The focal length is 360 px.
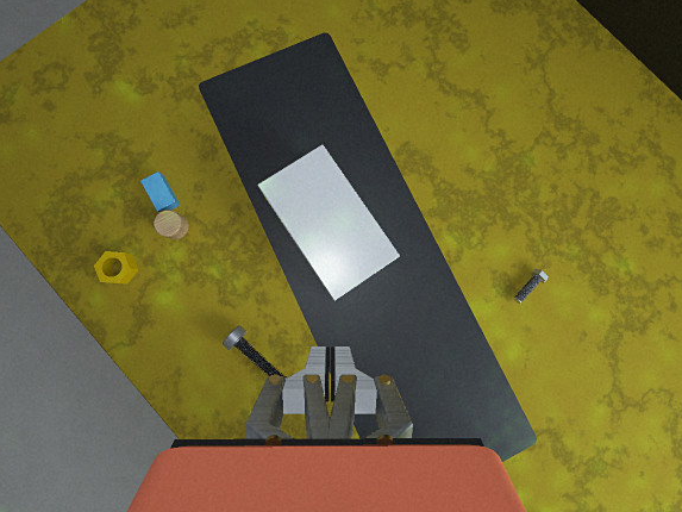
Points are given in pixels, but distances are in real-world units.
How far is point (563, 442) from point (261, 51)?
667 millimetres

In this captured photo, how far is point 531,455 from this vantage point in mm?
467

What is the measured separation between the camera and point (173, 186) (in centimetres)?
48.2

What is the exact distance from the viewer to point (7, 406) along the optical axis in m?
1.154

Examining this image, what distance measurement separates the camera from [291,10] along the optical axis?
51.7 centimetres

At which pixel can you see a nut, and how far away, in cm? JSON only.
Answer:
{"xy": [107, 264], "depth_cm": 45.8}

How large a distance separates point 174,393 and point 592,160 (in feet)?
2.130

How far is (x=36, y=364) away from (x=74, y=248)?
101.1 cm

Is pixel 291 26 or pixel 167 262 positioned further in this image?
pixel 291 26

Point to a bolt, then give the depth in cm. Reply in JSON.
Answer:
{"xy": [249, 351], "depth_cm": 44.5}

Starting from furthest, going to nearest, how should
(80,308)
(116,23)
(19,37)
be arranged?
(19,37)
(116,23)
(80,308)

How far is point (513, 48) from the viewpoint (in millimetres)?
526

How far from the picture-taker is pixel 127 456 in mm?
1155

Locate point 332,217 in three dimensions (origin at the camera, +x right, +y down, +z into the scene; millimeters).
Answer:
(-10, -45, 408)

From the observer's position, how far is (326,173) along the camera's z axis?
413 mm

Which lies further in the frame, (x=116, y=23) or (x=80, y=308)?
(x=116, y=23)

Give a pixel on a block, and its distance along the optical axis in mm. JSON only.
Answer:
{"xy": [160, 192], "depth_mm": 463}

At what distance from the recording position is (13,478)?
3.721ft

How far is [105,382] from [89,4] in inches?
43.02

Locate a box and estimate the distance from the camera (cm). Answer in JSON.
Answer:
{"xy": [329, 222], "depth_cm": 40.8}

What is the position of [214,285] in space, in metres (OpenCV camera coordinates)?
(-0.165, 0.037, 0.471)

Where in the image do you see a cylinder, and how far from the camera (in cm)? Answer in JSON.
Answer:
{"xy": [170, 224], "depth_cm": 44.9}
